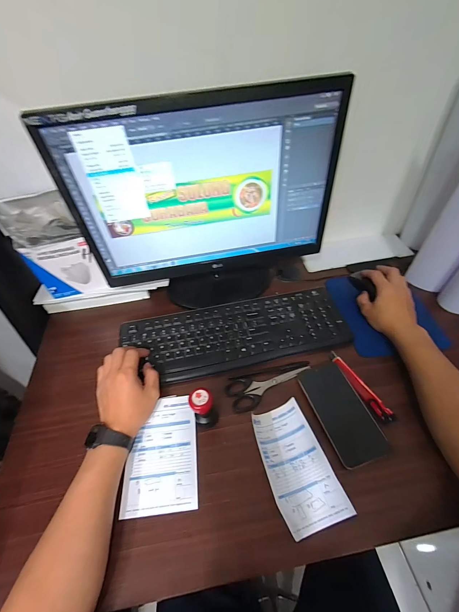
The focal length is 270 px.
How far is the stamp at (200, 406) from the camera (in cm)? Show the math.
Edges: (195, 389), (210, 422)
Actual size ≈ 5.5 cm
Size in the image = √((210 − 195)² + (422 − 389)²) = 36 px
Distance = focal length × actual size / size in the image = 270 × 5.5 / 36 = 41.2 cm
